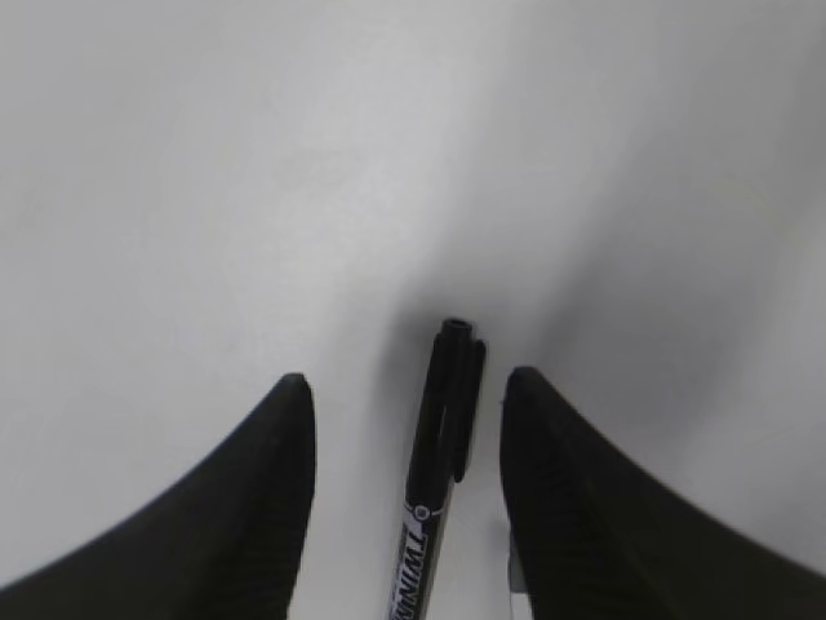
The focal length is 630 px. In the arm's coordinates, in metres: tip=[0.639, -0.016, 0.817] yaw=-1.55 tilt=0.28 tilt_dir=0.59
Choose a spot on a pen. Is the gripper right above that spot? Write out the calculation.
Pen: pixel (439, 452)
Where the gripper would land: (427, 363)
Error right in the picture ~ 0.004 m
Error up in the picture ~ -0.023 m
Picture right, in the arm's axes = (cos(yaw), sin(yaw)) = (cos(-1.55), sin(-1.55)) = (0.021, -1.000)
Picture up, in the arm's axes = (-sin(yaw), cos(yaw)) = (1.000, 0.021)
Move = error right * picture right + error up * picture up = 0.004 * (0.021, -1.000) + (-0.023) * (1.000, 0.021) = (-0.023, -0.004) m
Target = tip + move = (0.639, -0.016) + (-0.023, -0.004) = (0.616, -0.020) m
Length of the move = sqrt((-0.023)**2 + (-0.004)**2) = 0.023 m
Lined up (within 0.02 m)? 0.023 >= 0.02, so no
